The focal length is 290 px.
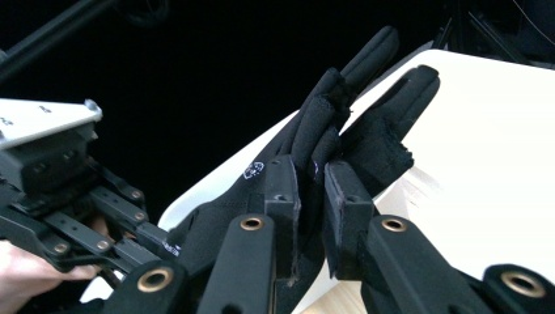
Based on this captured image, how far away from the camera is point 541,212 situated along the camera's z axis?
26.7 centimetres

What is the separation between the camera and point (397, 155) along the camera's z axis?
10.4 cm

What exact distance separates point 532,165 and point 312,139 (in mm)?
322

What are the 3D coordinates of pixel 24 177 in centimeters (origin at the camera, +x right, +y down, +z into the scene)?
(-16.2, 1.3, 18.1)

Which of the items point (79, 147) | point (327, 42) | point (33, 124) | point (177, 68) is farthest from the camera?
point (327, 42)

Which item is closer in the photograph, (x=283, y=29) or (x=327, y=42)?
(x=283, y=29)

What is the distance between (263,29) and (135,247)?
3.101ft

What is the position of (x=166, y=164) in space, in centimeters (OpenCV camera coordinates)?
(-40.9, 2.7, 105.5)

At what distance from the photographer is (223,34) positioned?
0.93 meters

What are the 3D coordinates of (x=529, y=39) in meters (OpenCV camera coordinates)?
(0.962, -0.447, 1.079)

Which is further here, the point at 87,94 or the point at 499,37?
the point at 499,37

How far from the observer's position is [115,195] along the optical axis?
21.9 cm

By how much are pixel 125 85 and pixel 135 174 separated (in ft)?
1.05

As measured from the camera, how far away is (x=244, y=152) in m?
0.41

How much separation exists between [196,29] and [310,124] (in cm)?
91.6

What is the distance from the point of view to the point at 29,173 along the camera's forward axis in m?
0.18

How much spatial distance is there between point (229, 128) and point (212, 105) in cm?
11.7

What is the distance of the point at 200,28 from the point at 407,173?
2.608 feet

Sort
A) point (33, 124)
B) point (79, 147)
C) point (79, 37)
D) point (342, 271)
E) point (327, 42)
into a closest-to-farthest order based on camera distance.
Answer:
point (342, 271) → point (33, 124) → point (79, 147) → point (79, 37) → point (327, 42)

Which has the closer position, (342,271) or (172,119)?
(342,271)

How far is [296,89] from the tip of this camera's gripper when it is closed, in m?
1.08

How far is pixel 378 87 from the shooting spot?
517 millimetres

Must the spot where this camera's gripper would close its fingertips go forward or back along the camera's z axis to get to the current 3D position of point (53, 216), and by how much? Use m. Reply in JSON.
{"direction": "forward", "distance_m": 0.078}

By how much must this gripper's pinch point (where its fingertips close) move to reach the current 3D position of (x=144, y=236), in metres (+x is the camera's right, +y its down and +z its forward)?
(-0.101, 0.049, 0.085)

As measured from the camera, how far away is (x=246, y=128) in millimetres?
1138

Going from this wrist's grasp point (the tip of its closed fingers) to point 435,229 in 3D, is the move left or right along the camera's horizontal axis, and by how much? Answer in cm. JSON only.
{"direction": "right", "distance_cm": 16.0}

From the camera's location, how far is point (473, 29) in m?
1.16
